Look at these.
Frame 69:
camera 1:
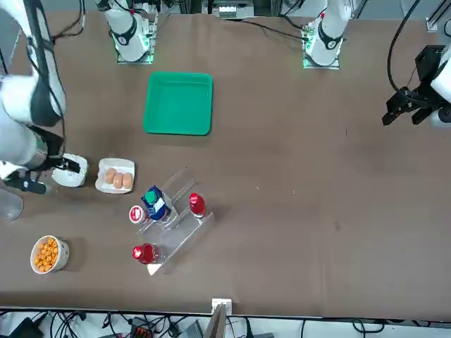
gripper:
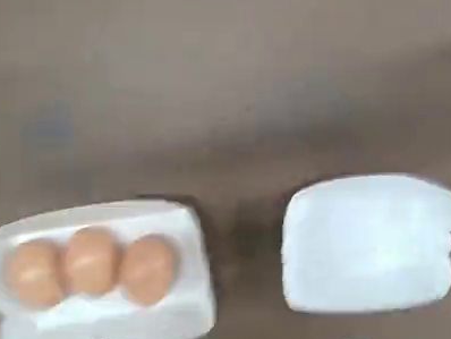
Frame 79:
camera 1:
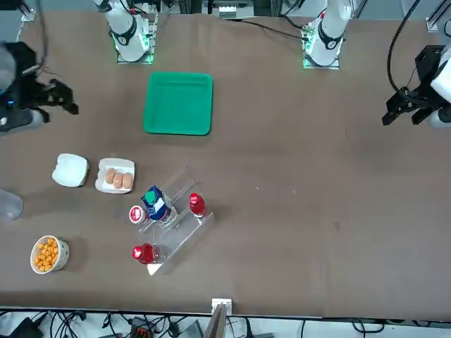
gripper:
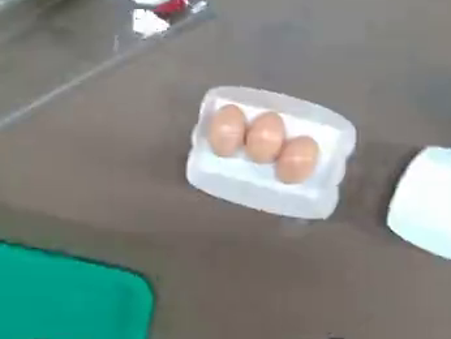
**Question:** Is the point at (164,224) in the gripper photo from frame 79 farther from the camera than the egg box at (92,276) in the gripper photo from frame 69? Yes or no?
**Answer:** Yes

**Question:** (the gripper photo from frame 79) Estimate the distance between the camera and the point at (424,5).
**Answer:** Approximately 0.550 m

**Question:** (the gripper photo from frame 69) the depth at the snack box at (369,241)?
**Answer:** Approximately 0.354 m

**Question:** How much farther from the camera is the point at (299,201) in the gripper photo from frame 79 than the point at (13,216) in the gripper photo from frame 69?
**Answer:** 0.198 m

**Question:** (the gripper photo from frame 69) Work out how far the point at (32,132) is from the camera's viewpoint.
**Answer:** Approximately 0.358 m

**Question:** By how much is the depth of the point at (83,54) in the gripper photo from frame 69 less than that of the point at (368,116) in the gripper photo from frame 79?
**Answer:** 0.222 m

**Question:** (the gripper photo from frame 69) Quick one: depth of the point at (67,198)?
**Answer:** Approximately 0.367 m

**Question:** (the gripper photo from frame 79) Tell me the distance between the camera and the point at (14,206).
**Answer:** Approximately 0.600 m

